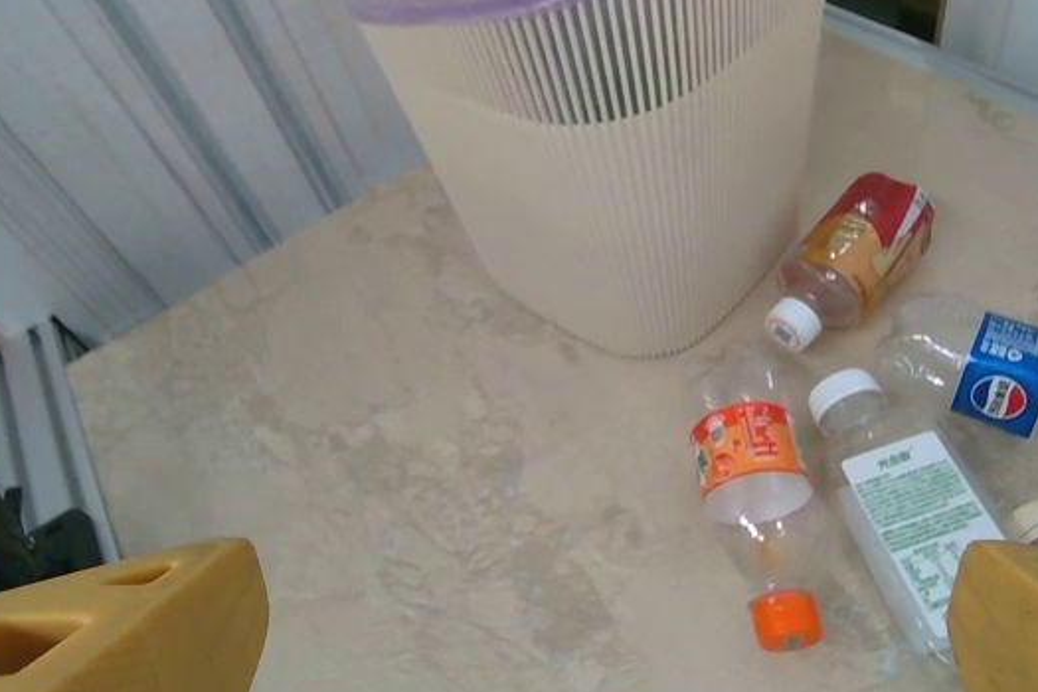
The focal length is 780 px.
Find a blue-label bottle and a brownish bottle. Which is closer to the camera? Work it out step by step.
Blue-label bottle: at (1021, 368), depth ≈ 39.8 cm
Brownish bottle: at (863, 252), depth ≈ 47.2 cm
Comparison: 39.8 < 47.2
Answer: blue-label bottle
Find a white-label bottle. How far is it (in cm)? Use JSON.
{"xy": [902, 507], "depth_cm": 37.8}
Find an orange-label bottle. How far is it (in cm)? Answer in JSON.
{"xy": [752, 469], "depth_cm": 38.5}
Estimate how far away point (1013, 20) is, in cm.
69.6
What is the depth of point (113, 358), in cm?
60.2
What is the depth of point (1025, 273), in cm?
50.7
